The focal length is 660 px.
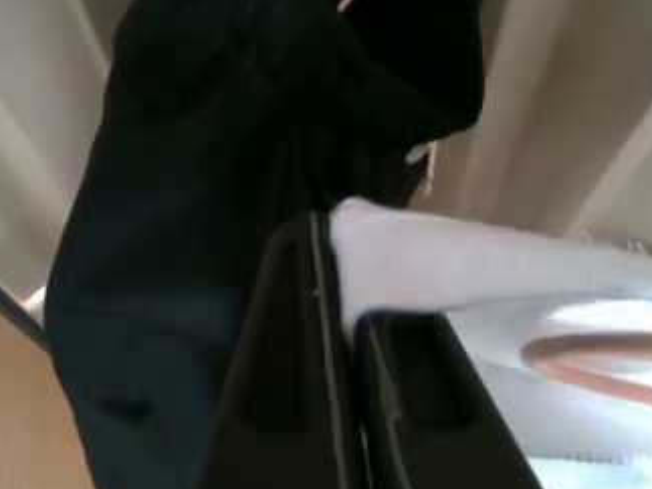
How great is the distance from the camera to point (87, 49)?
2.200 ft

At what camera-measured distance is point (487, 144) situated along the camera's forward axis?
2.950 feet

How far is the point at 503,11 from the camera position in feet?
2.231

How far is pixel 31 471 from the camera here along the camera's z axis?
112.6 centimetres

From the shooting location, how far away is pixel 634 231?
3.747 feet

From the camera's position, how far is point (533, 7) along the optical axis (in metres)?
0.682
